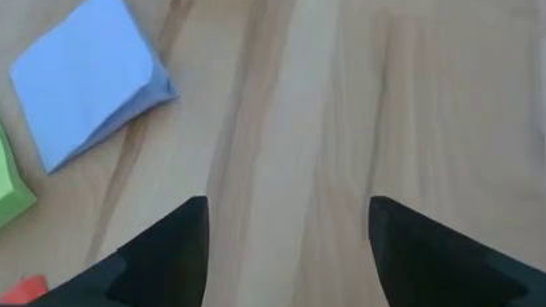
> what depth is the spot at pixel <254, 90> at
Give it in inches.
Estimated at 8 in.
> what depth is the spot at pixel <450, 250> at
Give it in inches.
Estimated at 3 in.
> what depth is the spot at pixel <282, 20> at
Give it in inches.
Estimated at 9 in.
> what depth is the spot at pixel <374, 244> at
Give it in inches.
Estimated at 4 in.
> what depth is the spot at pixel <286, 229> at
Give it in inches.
Estimated at 7 in.
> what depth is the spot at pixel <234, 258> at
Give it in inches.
Estimated at 7 in.
